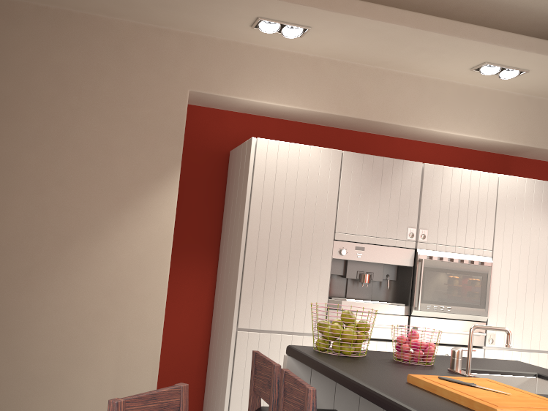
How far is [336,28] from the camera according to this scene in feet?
14.0

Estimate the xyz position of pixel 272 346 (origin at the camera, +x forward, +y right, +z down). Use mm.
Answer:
(4328, -10, 945)

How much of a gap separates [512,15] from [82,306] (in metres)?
3.52

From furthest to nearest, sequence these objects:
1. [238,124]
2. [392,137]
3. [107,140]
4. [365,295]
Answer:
1. [392,137]
2. [238,124]
3. [365,295]
4. [107,140]

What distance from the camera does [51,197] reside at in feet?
14.0

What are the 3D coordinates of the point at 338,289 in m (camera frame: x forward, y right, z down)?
(4.71, 0.47, 0.61)

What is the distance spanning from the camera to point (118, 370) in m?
4.33

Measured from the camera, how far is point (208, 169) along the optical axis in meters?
5.02

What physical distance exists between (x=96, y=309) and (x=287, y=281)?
1299mm

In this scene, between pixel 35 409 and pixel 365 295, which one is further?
pixel 365 295

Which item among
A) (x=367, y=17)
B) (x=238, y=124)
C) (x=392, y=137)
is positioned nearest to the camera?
(x=367, y=17)

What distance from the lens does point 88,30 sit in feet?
14.4

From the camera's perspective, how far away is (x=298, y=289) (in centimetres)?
440

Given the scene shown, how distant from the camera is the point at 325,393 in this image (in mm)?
3372

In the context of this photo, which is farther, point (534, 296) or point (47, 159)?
point (534, 296)

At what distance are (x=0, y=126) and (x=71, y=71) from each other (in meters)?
0.59

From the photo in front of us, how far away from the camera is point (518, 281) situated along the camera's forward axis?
16.0ft

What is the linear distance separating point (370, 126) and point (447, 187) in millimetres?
817

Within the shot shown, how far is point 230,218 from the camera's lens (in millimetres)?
4754

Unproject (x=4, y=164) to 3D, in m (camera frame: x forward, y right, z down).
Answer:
(4.21, -1.77, -0.27)

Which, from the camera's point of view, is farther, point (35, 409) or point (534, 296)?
point (534, 296)

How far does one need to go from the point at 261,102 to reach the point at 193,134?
25.0 inches

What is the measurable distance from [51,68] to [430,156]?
3113mm
